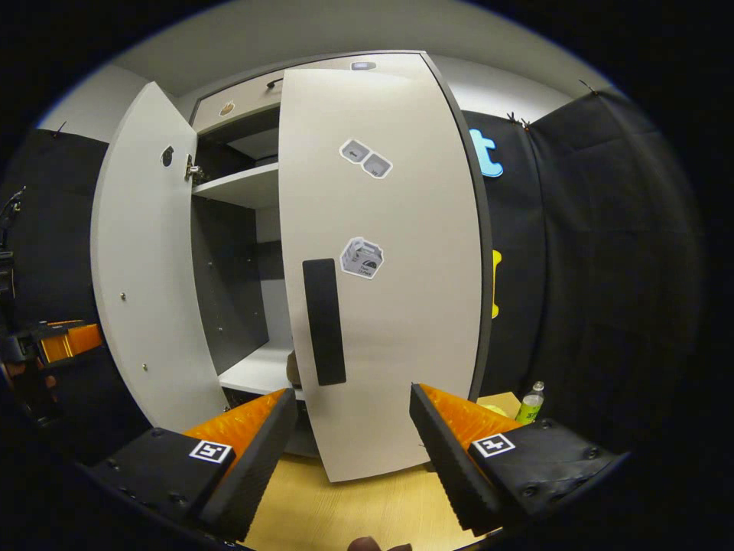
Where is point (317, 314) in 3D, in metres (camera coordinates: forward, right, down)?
(0.310, -0.064, 0.057)

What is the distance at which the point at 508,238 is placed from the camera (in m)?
0.92

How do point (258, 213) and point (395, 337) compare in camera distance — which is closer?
point (395, 337)

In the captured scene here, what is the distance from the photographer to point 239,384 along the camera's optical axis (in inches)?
15.55

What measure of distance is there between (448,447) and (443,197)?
31.4 centimetres

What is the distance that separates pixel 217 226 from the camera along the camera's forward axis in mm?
465

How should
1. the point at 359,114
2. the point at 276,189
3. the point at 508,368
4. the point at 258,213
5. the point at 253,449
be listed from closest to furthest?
the point at 253,449 < the point at 359,114 < the point at 276,189 < the point at 258,213 < the point at 508,368

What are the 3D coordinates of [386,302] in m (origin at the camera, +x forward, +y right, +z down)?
(0.315, 0.026, 0.040)

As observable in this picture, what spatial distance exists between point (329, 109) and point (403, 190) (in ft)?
0.61

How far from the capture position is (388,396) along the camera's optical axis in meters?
0.33

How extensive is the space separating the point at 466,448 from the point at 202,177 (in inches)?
22.56

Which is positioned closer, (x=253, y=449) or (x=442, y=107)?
(x=253, y=449)

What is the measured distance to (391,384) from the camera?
1.076 feet

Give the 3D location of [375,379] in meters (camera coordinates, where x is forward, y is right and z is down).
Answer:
(0.326, 0.015, 0.170)

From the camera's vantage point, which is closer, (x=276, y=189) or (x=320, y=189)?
(x=320, y=189)

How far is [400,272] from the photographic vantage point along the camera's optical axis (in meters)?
0.31

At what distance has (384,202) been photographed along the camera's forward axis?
302mm

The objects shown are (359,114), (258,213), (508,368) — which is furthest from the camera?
(508,368)

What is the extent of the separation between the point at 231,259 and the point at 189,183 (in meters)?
0.24

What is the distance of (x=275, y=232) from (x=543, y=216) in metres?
1.13

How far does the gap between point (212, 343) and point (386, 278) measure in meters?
0.39

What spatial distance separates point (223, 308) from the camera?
0.48 metres

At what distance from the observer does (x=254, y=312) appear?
61.9 centimetres
